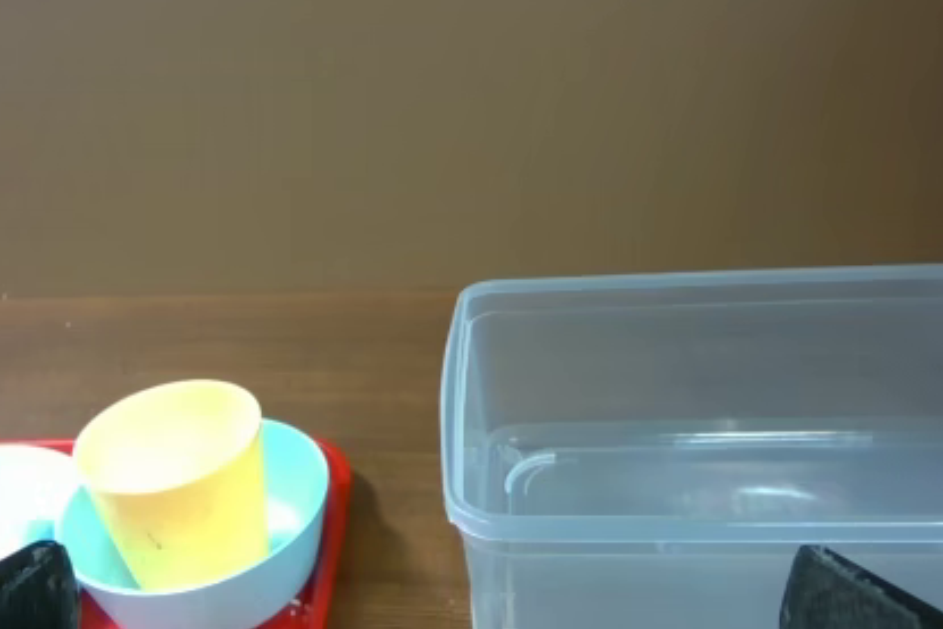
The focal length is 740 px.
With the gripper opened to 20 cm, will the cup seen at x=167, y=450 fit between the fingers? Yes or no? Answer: Yes.
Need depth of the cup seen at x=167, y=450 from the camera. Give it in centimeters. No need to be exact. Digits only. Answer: 31
